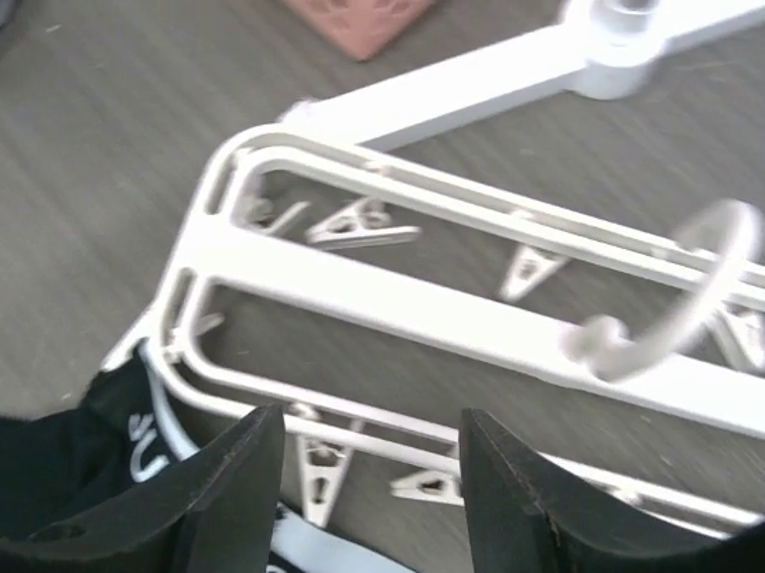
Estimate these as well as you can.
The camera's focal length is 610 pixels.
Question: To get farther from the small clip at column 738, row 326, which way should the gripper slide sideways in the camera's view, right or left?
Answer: left

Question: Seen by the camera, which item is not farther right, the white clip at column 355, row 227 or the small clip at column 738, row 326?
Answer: the white clip

